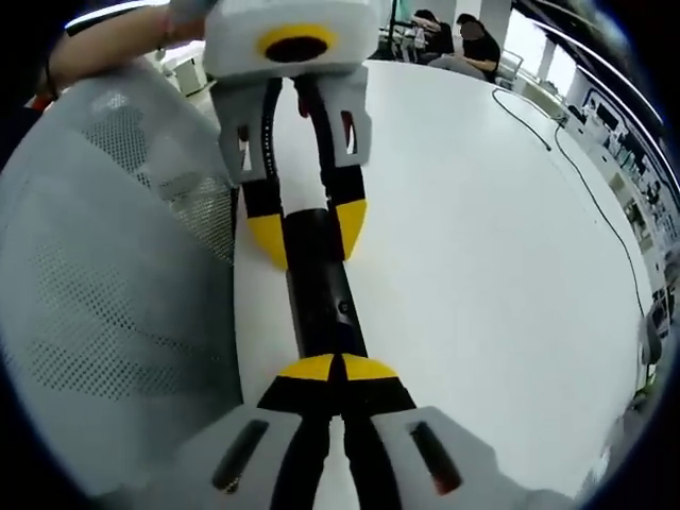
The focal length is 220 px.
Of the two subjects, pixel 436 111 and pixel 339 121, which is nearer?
pixel 339 121

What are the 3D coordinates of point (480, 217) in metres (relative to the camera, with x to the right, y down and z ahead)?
(0.144, -0.037, 0.190)

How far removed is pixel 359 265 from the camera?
6.59 inches

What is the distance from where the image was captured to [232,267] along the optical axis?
0.565 ft

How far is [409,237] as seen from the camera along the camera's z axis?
0.179 metres

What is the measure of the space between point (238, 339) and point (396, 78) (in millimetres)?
586

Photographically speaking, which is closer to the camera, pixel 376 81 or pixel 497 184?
pixel 497 184

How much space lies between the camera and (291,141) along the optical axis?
247 millimetres

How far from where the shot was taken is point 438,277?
0.529 feet

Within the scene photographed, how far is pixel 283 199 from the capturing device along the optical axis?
0.200 m

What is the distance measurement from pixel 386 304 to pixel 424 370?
55 mm

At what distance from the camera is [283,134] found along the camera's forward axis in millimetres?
257

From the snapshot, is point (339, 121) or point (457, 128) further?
point (457, 128)

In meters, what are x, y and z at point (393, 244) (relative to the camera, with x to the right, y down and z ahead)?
(0.045, -0.007, 0.175)

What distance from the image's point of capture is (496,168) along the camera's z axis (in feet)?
0.764

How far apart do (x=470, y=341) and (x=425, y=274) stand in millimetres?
64

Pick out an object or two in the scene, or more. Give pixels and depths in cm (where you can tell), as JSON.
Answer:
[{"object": "thin cable", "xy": [584, 182]}, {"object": "remote", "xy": [323, 298], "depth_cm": 14.1}, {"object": "table", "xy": [478, 266], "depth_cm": 16.5}]

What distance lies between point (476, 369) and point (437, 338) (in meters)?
0.043
